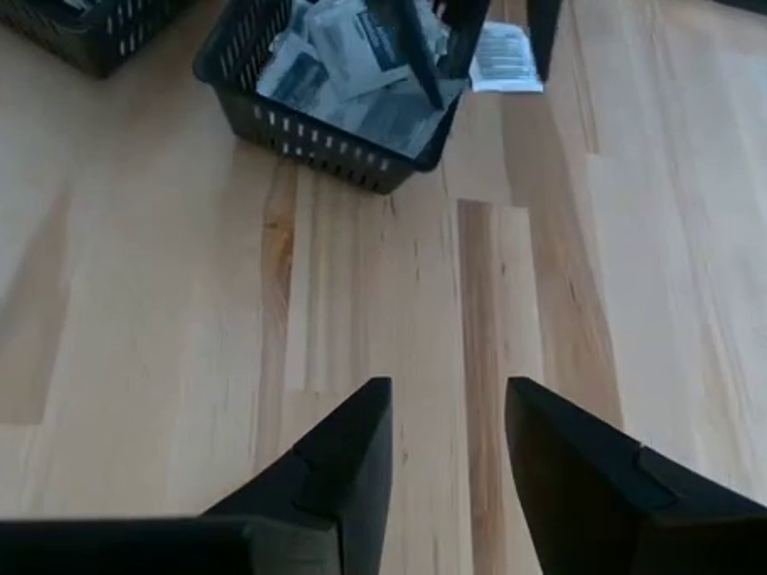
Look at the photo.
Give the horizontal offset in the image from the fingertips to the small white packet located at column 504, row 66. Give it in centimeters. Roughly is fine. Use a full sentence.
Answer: The left/right displacement of the small white packet located at column 504, row 66 relative to the tool tip is 5 centimeters to the right.
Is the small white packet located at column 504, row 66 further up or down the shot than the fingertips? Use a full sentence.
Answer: The small white packet located at column 504, row 66 is further up in the shot.
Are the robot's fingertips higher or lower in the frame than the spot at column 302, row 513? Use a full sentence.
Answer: In the frame, the robot's fingertips appear higher than the spot at column 302, row 513.
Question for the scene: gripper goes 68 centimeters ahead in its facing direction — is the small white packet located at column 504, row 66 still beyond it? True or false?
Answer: false
